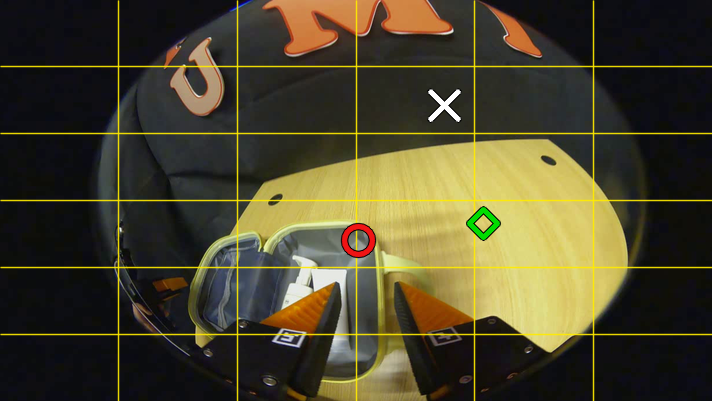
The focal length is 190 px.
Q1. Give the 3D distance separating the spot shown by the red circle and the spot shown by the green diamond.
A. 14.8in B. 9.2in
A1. B

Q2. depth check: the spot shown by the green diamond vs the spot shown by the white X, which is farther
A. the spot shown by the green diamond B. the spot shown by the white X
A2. B

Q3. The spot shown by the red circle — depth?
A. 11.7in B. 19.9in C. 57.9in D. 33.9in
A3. A

